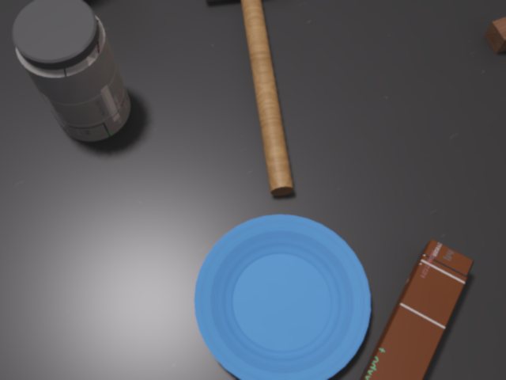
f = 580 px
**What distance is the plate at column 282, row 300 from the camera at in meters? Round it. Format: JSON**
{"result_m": 0.58}

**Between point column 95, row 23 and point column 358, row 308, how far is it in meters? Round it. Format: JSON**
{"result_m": 0.37}

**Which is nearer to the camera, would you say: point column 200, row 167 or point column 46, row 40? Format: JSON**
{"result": "point column 46, row 40"}

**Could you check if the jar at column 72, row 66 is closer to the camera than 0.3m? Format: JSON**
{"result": false}

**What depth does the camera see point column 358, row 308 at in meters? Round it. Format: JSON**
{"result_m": 0.57}

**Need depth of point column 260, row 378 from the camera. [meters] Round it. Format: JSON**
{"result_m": 0.54}

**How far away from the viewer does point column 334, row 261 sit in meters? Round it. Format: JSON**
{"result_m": 0.59}

